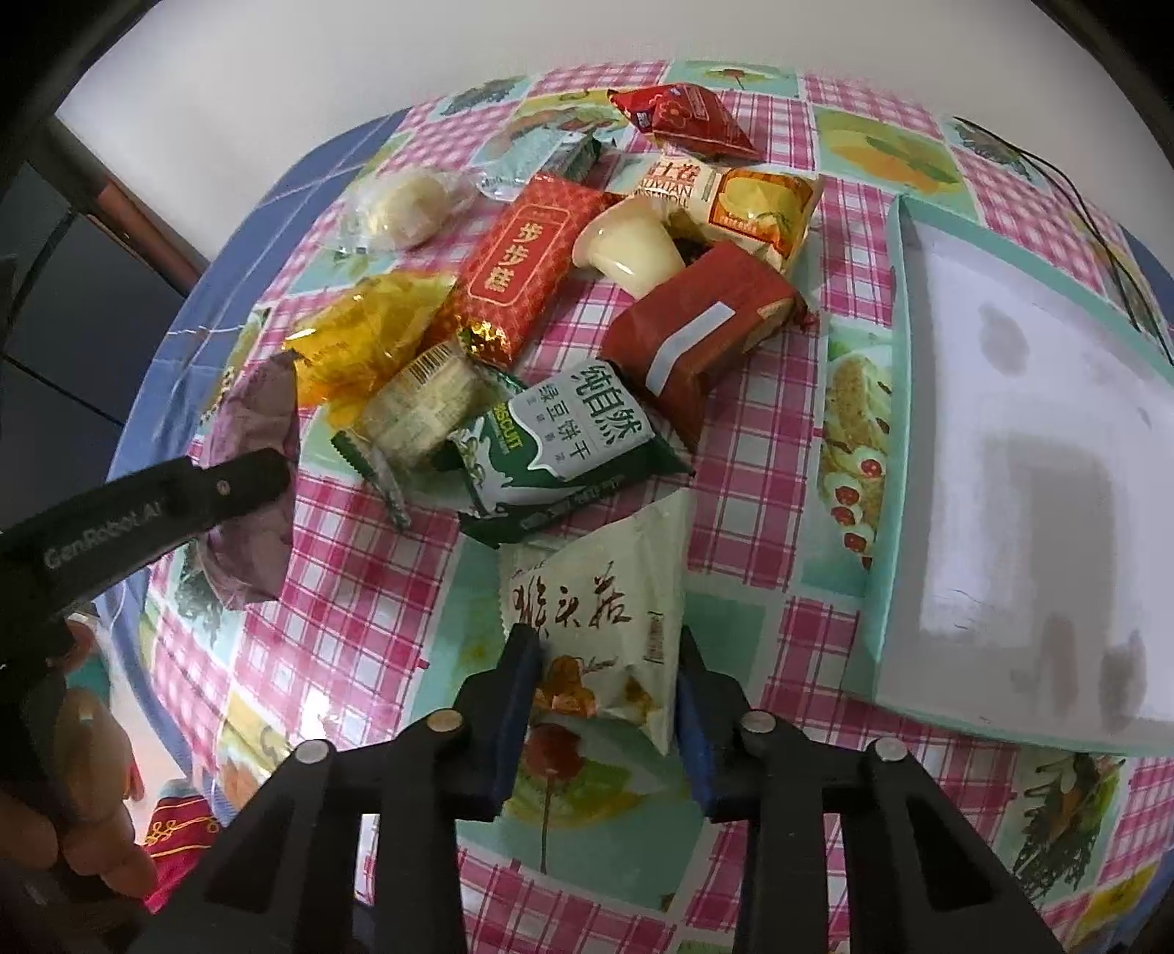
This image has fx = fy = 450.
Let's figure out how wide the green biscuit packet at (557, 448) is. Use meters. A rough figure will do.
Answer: roughly 0.06 meters
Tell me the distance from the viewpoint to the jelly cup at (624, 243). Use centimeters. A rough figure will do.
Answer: Roughly 16 centimeters from the viewpoint.
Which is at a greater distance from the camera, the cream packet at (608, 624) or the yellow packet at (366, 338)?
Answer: Probably the yellow packet.
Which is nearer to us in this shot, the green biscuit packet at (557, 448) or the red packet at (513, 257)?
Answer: That's the green biscuit packet.
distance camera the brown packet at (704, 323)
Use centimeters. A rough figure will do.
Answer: Depth: 15 centimeters.
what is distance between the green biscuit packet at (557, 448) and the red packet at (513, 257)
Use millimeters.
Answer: My estimate is 115 millimeters.
